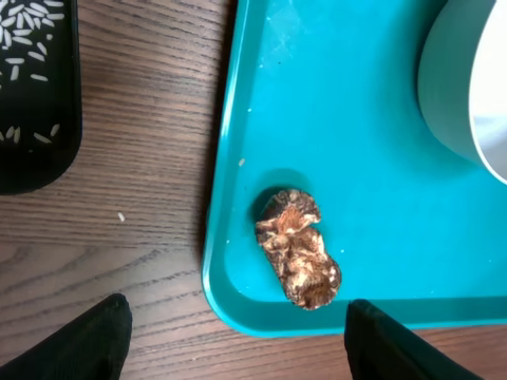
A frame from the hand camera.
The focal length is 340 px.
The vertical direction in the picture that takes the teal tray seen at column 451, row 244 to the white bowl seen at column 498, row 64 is up.
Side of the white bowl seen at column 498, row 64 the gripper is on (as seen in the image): left
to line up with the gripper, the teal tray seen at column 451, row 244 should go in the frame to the left.
